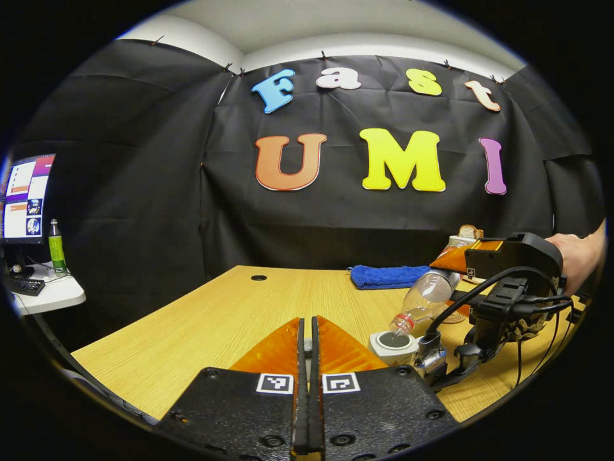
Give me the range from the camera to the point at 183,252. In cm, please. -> about 73.3cm
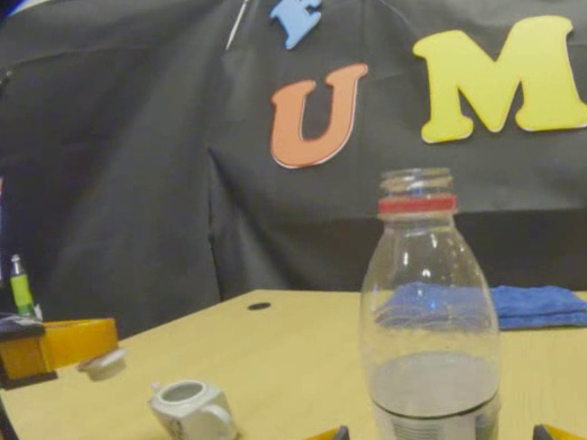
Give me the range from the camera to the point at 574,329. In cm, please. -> about 37.6cm
